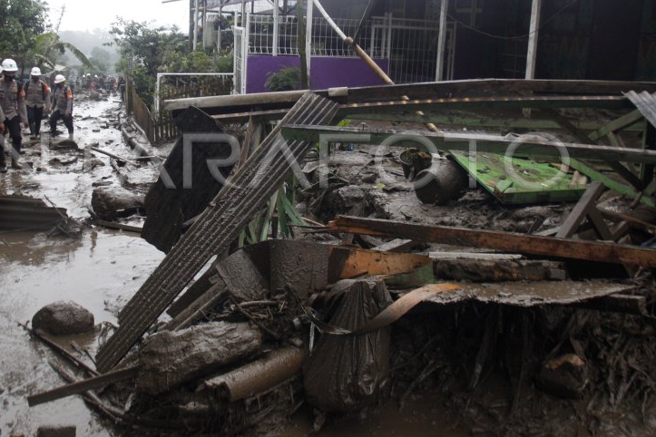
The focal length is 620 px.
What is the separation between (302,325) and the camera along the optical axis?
3.13 meters

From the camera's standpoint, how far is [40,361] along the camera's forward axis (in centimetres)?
363

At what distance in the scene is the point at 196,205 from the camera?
14.7 feet

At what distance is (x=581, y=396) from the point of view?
322cm

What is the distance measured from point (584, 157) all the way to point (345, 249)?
3.80 ft

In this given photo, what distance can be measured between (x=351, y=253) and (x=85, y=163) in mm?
8169

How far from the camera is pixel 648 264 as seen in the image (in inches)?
124

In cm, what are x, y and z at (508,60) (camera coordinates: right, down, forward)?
(392, -351, 1400)

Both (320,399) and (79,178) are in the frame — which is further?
(79,178)

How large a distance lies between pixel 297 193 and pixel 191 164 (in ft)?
8.00

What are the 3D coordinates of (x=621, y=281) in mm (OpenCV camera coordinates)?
(1513, 316, 3528)

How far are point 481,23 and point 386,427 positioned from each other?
498 inches

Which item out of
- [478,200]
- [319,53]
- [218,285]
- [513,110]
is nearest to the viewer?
[218,285]

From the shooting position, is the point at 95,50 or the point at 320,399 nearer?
the point at 320,399

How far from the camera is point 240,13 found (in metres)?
20.6

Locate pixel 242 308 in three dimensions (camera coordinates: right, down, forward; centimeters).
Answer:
(-43, 44, 309)

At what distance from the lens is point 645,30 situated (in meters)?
11.2

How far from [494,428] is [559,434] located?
0.92 feet

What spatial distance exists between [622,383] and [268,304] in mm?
1800

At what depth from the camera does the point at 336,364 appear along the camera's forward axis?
9.34 ft

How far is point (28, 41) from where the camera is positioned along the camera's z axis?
16283mm

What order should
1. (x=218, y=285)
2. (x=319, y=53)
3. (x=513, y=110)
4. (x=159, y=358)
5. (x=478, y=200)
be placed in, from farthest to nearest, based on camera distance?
1. (x=319, y=53)
2. (x=478, y=200)
3. (x=513, y=110)
4. (x=218, y=285)
5. (x=159, y=358)

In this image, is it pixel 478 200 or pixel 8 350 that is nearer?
pixel 8 350
